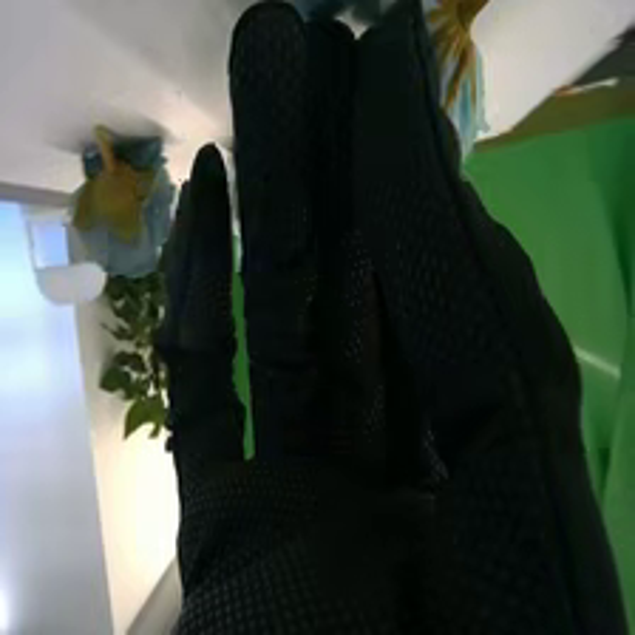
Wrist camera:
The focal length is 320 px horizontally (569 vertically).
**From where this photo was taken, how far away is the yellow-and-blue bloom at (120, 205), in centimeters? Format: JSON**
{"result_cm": 13.6}

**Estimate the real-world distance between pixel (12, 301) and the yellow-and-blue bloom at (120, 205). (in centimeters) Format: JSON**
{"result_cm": 324.3}

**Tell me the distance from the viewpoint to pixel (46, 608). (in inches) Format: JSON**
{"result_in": 102.2}

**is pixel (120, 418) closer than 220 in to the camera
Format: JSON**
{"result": true}

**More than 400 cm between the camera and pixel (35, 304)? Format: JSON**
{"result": false}

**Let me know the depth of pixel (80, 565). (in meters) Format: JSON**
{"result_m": 2.574}

